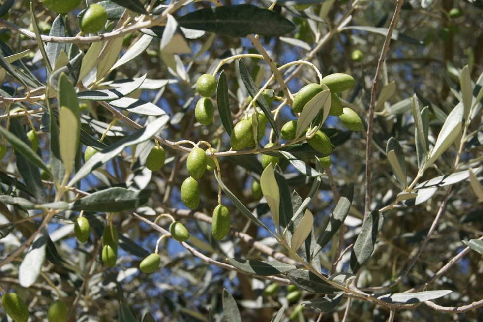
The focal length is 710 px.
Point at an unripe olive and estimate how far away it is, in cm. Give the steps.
Pixel: (220, 222)
Opposite edges: (219, 240), (221, 204)
Apparent span = sqrt((221 - 219)^2 + (240 - 204)^2) = 36 px
Physical span ≈ 2.1 cm
Distance = focal length * physical span / apparent span = 710 * 2.1 / 36 = 41.4 cm
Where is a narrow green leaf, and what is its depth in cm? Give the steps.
Pixel: (237, 21)
Opposite edges: (177, 18), (294, 26)
Apparent span = sqrt((294 - 177)^2 + (26 - 18)^2) = 117 px
Physical span ≈ 5.9 cm
Distance = focal length * physical span / apparent span = 710 * 5.9 / 117 = 35.8 cm
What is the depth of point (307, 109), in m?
0.395
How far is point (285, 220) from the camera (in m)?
0.441
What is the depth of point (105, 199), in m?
0.376
